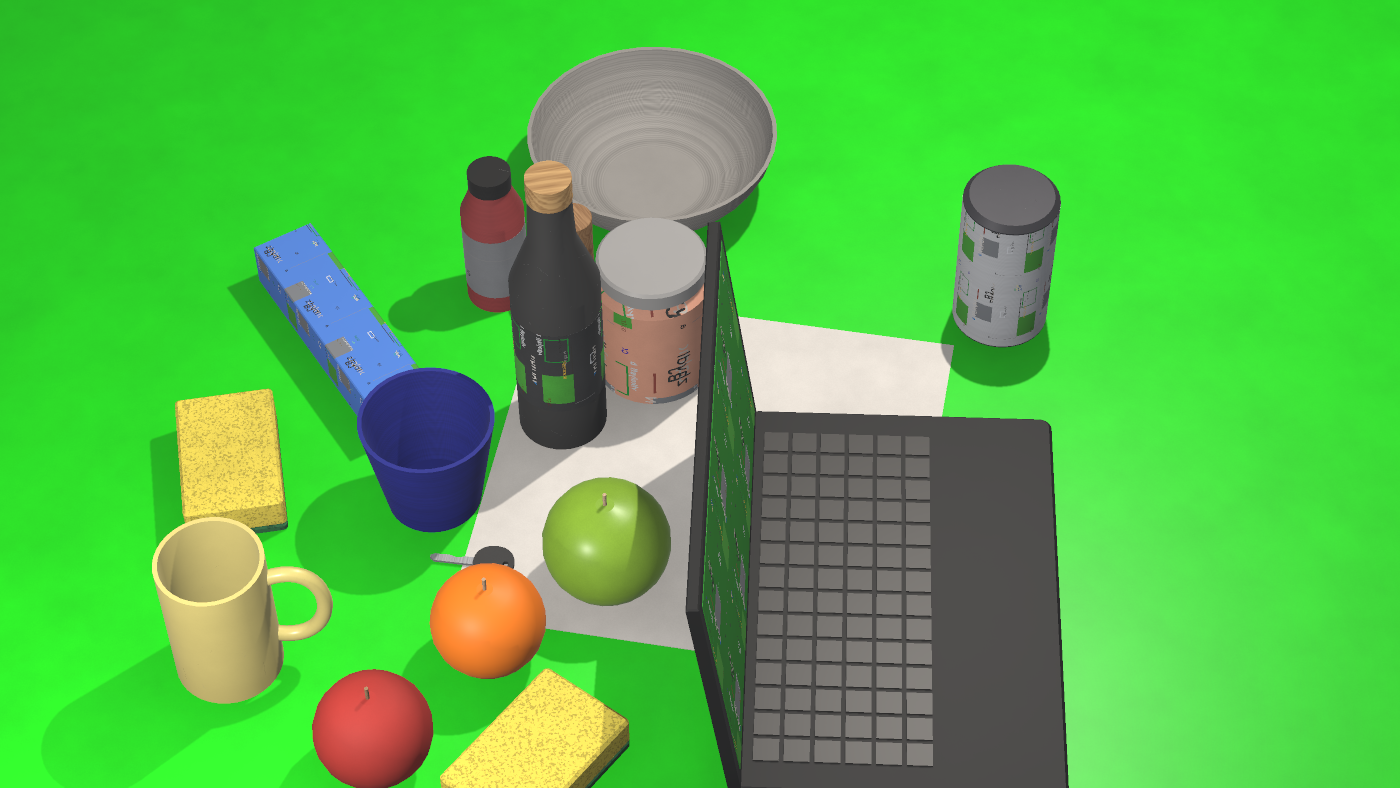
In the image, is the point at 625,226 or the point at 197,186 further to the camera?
the point at 197,186

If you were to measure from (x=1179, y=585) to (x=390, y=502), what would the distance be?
520 mm

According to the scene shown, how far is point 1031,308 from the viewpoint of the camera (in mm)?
1970

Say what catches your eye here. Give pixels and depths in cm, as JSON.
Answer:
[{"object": "laptop", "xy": [870, 587], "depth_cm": 184.7}, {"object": "sponge", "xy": [232, 459], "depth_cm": 189.7}]

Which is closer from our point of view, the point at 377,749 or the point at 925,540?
the point at 377,749

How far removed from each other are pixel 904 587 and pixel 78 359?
0.604 metres

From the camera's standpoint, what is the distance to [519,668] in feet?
5.895

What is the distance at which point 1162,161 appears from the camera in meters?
2.117

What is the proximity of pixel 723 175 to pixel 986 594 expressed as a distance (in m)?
0.421

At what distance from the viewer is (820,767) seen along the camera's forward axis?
175.9 centimetres

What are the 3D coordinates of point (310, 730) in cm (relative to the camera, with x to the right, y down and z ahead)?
(-24.4, 21.1, 179.4)

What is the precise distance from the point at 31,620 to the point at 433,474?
28.0 cm

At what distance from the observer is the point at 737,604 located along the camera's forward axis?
178.0 centimetres

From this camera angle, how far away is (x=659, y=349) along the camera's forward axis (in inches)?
75.42

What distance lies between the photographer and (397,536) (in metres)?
1.893

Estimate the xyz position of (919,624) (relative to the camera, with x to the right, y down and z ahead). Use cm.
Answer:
(14.0, 14.7, 182.8)

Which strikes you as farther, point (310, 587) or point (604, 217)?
point (604, 217)

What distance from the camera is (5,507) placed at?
1.911 meters
